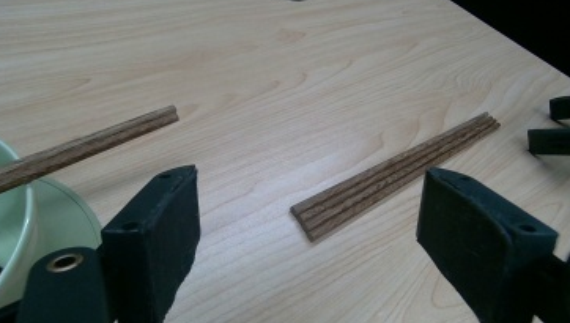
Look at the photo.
- Is the spot at (x=218, y=8) more in the foreground than the spot at (x=277, y=274)?
- Nope
- Check whether the distance from the camera to the spot at (x=73, y=122) exceeds 400 mm.
- Nope
- Compare the depth of the spot at (x=303, y=109) and the spot at (x=318, y=55). Which is farther?
- Checking the spot at (x=303, y=109) against the spot at (x=318, y=55), the farther from the camera turns out to be the spot at (x=318, y=55).
- When you look at this picture and think about how far things are from the camera, which would you say is nearer, the spot at (x=125, y=14) or the spot at (x=263, y=256)?
- Comparing the spot at (x=125, y=14) with the spot at (x=263, y=256), the nearer to the camera is the spot at (x=263, y=256).
